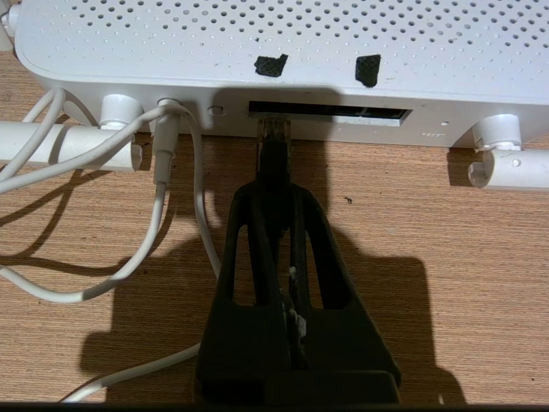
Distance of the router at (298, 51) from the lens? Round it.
Around 12 cm
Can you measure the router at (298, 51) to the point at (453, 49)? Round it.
Around 5 cm
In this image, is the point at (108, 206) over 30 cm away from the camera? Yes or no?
No
